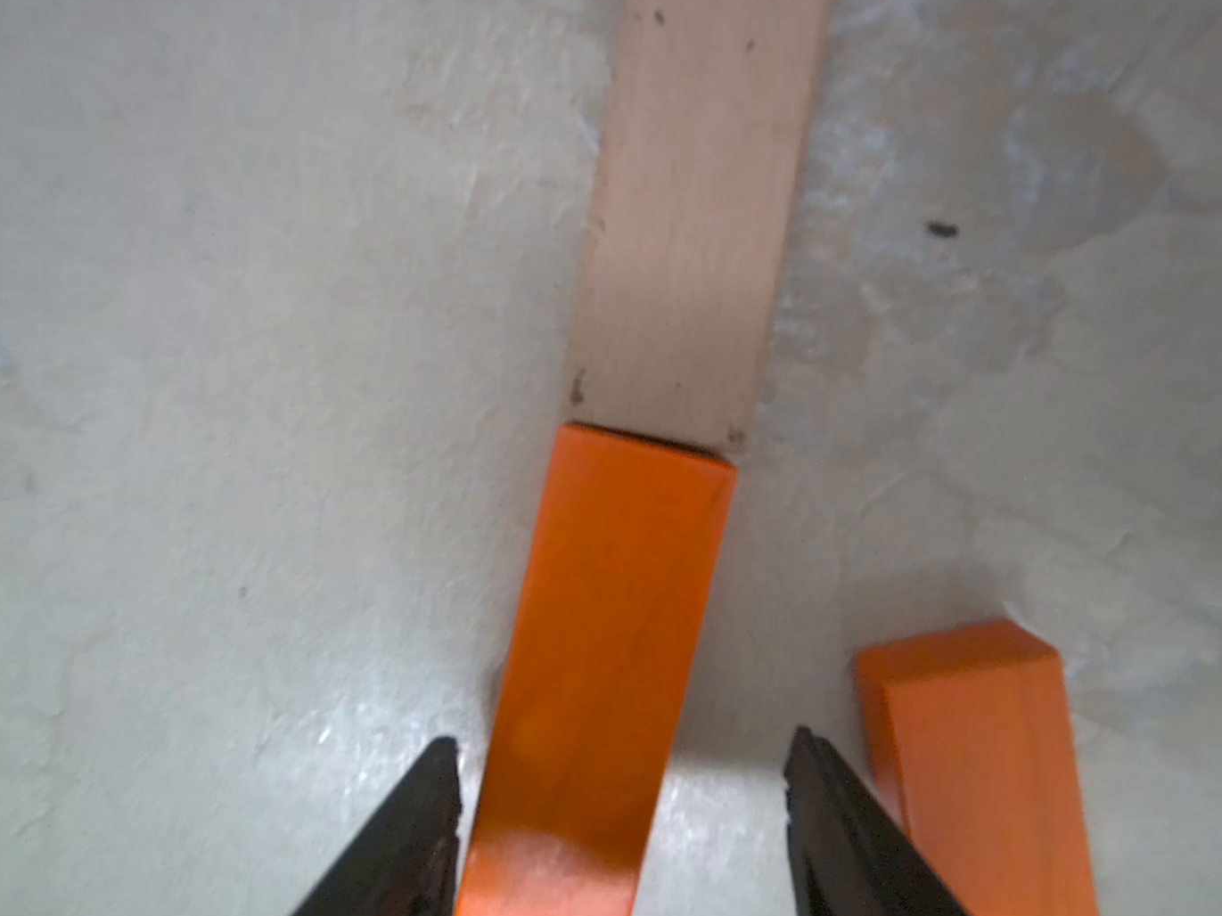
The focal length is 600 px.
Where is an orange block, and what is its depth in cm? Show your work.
Location: (634, 498)
Endpoints: (500, 697), (672, 737)
Span in the image = sqrt((672 - 500)**2 + (737 - 697)**2) = 177 px
Real span ~ 2.8 cm
Depth = focal length * real span / span in the image = 600 * 2.8 / 177 = 9.5 cm
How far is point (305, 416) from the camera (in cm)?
10.7
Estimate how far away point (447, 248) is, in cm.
10.4
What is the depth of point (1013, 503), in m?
0.106
